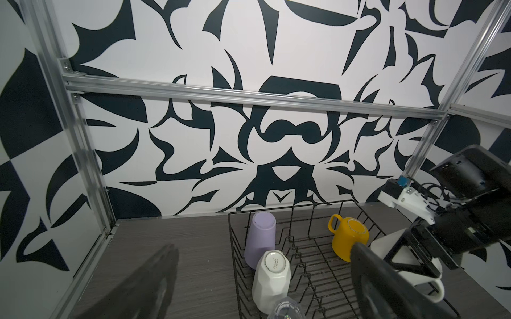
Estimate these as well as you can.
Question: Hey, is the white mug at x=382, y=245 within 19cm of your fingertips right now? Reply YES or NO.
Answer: NO.

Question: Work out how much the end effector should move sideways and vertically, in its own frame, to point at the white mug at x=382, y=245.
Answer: 23.7cm right, 21.8cm down.

